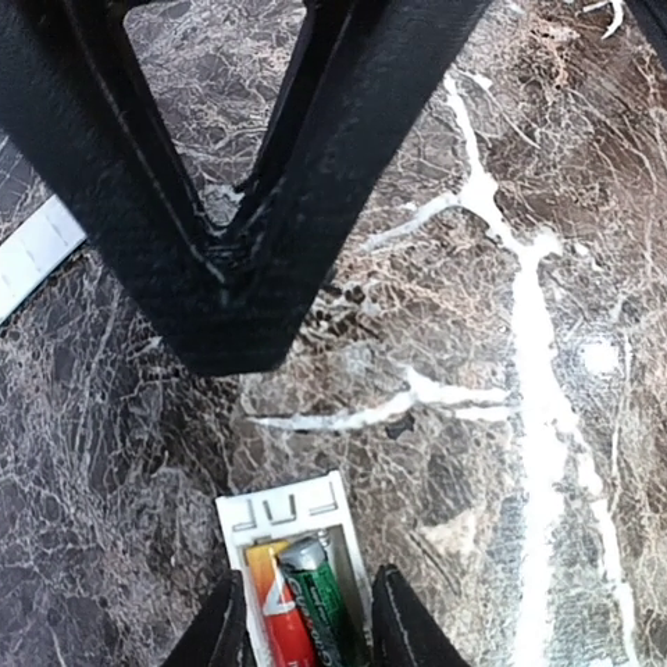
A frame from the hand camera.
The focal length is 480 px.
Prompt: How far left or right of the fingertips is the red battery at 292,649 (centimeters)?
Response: left: 0.4

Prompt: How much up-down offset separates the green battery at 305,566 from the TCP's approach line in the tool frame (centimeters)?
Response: up: 0.6

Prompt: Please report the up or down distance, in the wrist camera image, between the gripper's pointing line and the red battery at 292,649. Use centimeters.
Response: down: 1.2

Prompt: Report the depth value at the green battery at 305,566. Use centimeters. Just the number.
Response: 9.2

